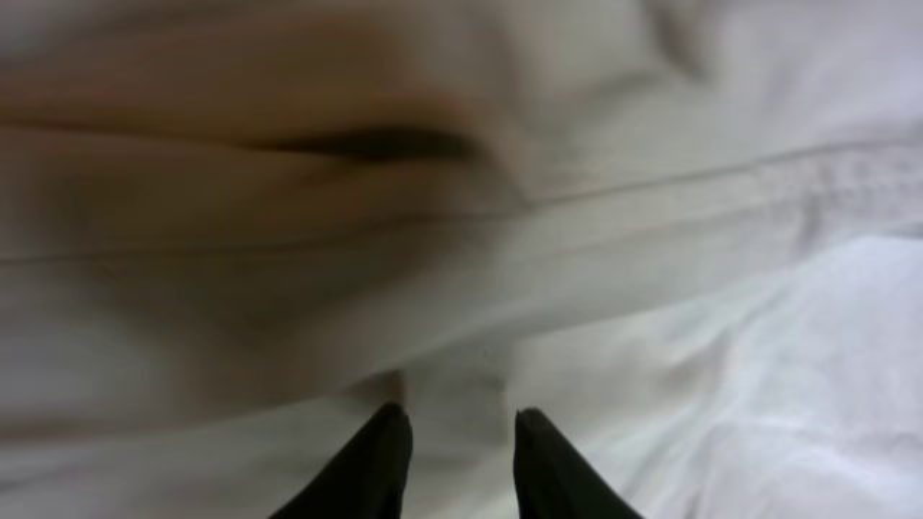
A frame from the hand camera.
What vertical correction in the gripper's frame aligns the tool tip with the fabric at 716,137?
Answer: 4.7 centimeters up.
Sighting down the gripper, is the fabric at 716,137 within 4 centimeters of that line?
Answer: No.
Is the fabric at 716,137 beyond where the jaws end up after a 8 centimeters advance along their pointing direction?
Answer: No.
